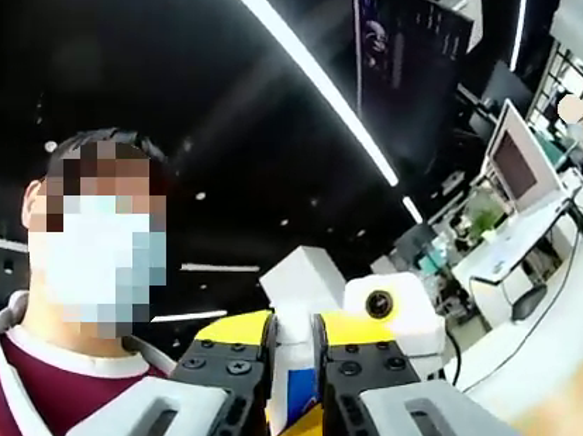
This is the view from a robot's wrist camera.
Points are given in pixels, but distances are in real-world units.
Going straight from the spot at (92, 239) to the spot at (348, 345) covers 0.27 m.
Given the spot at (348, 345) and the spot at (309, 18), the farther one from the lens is the spot at (309, 18).
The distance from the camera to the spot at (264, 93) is 2.68 m.
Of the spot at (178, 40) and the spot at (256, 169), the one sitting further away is the spot at (256, 169).
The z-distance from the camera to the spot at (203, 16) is 1.83 m.
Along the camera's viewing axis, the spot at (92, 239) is 0.25 m out.
